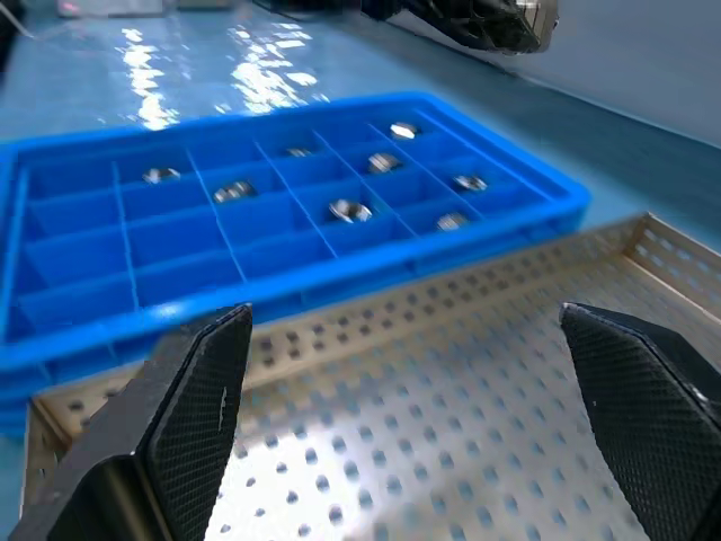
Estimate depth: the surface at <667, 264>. 32.6 centimeters.
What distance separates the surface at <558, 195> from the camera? 32.8 centimeters.
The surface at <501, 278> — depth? 29.6 centimeters.
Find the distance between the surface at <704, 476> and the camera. 6.0 centimeters.
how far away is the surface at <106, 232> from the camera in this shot 27.8 centimeters.
